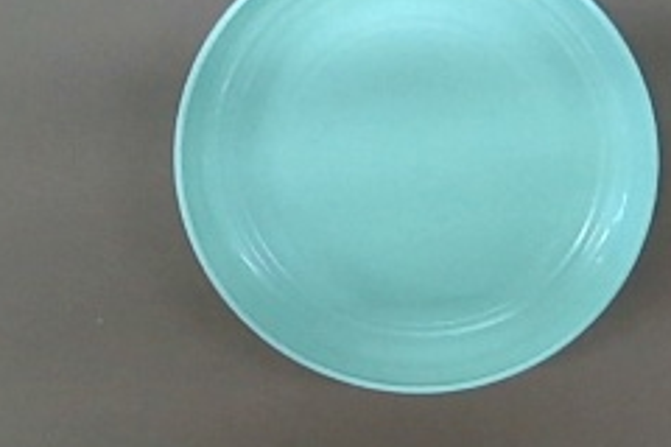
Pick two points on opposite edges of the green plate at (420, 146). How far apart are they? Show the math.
True span ≈ 19.6 cm
Edge pixels: (201, 51), (631, 266)
Apparent span = √((631 - 201)² + (266 - 51)²) = 481 px
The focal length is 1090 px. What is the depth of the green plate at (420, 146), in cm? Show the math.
Distance = focal length · true span / apparent span = 1090 · 19.6 / 481 = 44.4 cm
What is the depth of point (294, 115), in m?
0.45
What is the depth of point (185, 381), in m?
0.49
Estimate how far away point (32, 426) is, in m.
0.50
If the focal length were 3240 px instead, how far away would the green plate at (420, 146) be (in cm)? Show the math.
Distance = focal length · true span / apparent span = 3240 · 19.6 / 481 = 132.0 cm
